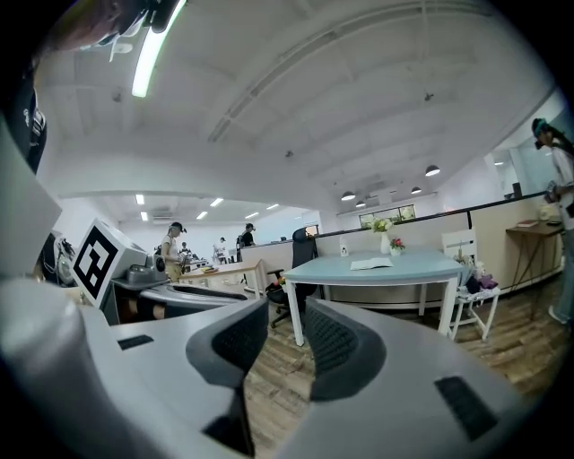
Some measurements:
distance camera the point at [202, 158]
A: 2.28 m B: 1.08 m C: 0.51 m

A

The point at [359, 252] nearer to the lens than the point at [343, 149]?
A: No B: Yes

B

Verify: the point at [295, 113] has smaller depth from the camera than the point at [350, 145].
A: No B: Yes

B

